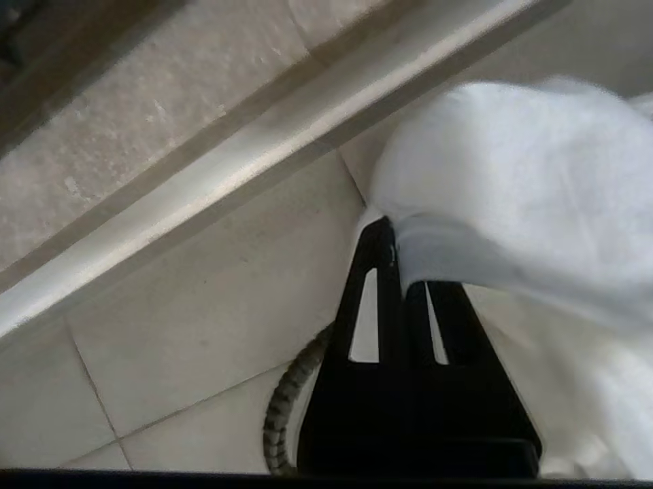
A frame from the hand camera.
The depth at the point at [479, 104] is 15.7cm.
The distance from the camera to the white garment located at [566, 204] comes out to 14.3cm.
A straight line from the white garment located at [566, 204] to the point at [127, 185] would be 36.4cm long.
